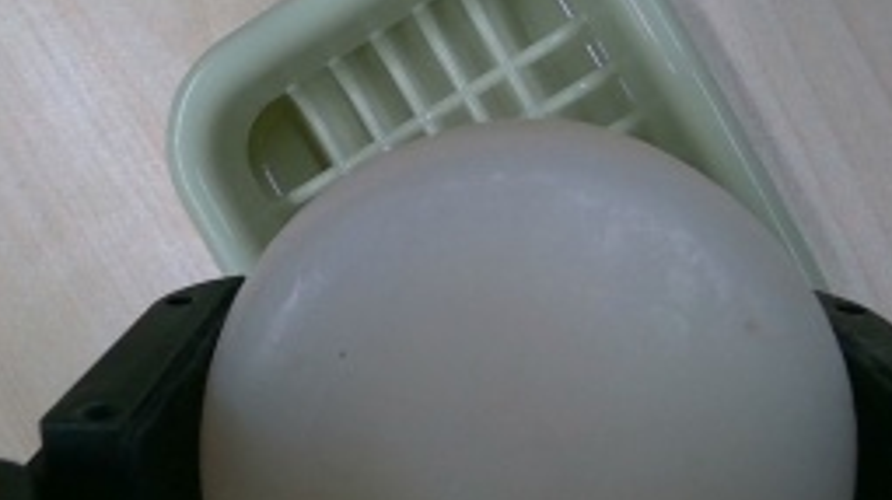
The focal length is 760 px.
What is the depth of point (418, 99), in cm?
13.9
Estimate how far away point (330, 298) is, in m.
0.072
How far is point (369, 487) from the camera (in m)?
0.072
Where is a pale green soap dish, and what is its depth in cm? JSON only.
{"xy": [494, 15], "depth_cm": 13.6}
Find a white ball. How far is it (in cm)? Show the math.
Pixel: (526, 438)
Edge pixels: (208, 405), (848, 405)
Apparent size = 848 − 208 = 640 px
Real size ≈ 6.3 cm
Depth = focal length × real size ÷ apparent size = 760 × 6.3 ÷ 640 = 7.5 cm
